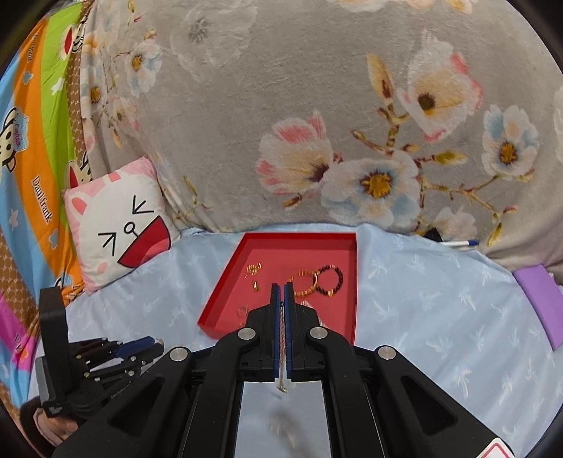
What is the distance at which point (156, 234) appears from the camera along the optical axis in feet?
1.83

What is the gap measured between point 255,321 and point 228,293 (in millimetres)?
340

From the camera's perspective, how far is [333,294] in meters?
0.37

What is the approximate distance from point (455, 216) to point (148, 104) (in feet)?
2.61

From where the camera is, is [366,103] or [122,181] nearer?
[366,103]

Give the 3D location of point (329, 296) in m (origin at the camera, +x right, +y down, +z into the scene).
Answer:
(0.081, 0.104, 0.368)

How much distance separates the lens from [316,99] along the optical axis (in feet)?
1.06

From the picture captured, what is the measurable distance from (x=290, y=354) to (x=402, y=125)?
38.9 cm

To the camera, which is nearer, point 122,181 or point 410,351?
point 410,351

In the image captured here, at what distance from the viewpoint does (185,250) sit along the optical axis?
55.5 centimetres

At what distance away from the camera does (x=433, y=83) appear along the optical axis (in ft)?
0.74

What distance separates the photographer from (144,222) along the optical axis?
537 mm

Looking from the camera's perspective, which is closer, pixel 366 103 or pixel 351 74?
pixel 351 74

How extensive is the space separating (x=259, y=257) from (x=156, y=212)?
1.181 ft

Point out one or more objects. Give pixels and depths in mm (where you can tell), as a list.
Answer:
- thin gold necklace chain (281, 338)
- pen (457, 242): 393 mm

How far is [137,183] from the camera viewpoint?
1.791 feet

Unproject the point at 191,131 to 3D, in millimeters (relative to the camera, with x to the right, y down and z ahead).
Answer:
(-217, -251, 442)

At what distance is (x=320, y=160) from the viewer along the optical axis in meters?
0.41
